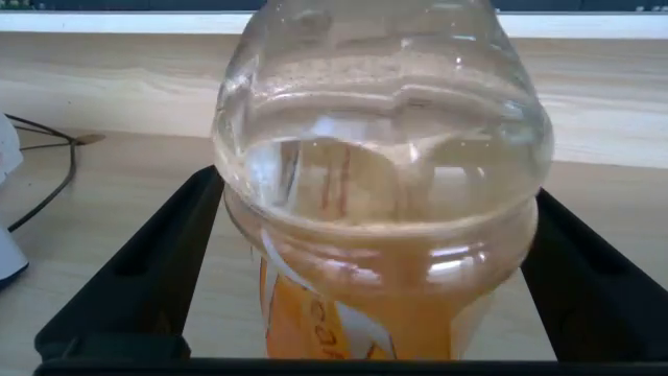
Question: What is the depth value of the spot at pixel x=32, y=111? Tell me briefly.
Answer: The spot at pixel x=32, y=111 sits about 58.7 cm away.

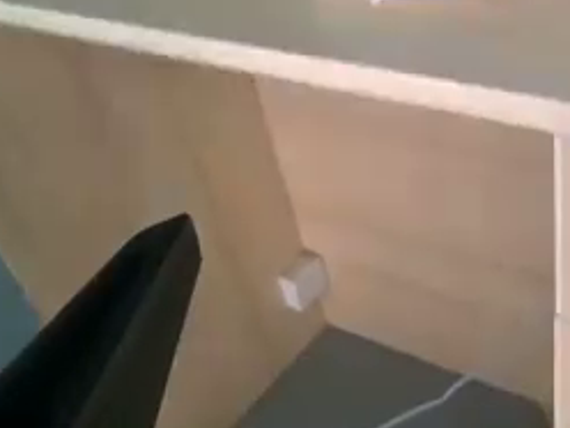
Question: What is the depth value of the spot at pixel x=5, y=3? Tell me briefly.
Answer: The spot at pixel x=5, y=3 sits about 64.1 cm away.

